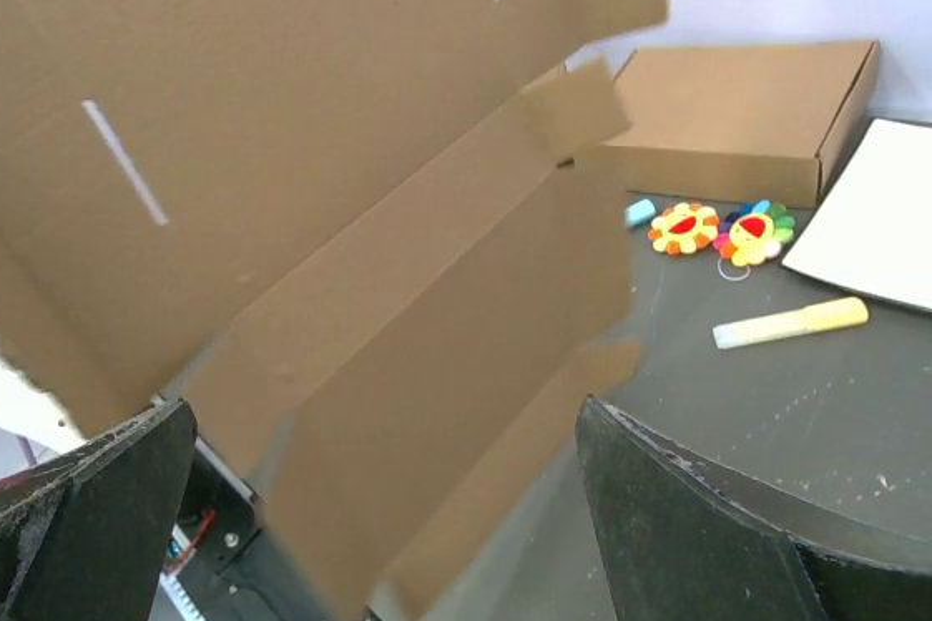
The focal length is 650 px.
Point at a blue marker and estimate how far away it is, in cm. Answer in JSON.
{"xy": [642, 211], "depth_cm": 70.6}
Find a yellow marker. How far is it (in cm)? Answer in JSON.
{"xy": [838, 314], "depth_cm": 54.4}
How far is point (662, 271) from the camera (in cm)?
66.4
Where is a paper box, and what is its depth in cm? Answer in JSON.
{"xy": [735, 123], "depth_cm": 66.7}
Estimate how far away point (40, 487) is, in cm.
9.2
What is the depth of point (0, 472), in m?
0.87
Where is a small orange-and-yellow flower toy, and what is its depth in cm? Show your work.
Location: (686, 228)
Endpoints: (652, 229), (716, 229)
Size in the image = 716 - 652 = 64 px
Real size ≈ 6.2 cm
Distance from the camera = focal length · real size / size in the image = 650 · 6.2 / 64 = 63.0 cm
